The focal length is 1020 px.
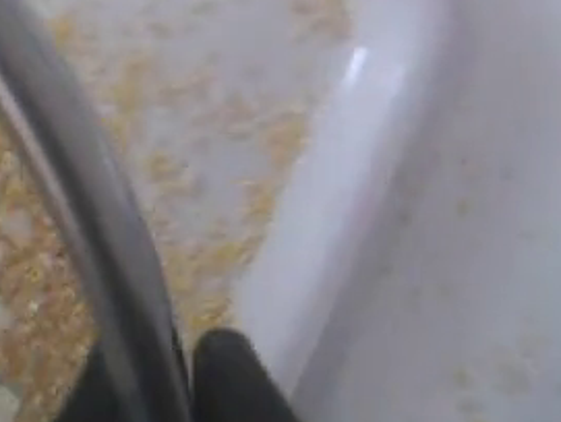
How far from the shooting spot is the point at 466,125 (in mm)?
195

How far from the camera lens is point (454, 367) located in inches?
8.01

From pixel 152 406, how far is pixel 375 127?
10.9 centimetres

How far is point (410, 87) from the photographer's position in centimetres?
19.2

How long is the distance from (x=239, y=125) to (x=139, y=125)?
0.019m

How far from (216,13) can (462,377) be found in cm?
8.4

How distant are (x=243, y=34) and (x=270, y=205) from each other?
0.033 metres

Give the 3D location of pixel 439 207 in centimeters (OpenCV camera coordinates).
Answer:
(3.0, -0.1, 19.8)

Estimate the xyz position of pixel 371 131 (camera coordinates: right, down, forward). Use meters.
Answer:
(0.017, -0.015, 0.194)

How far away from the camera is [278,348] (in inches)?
7.92

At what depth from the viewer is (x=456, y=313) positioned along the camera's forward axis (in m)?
0.202

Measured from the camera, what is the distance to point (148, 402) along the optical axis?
0.314ft

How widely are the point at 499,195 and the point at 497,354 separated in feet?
0.100

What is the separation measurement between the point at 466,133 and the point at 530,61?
1.7 cm

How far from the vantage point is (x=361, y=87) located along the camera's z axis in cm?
19.3

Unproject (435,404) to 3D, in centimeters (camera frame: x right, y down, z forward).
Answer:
(2.9, 3.7, 20.5)

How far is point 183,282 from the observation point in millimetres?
201

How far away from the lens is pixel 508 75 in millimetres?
193
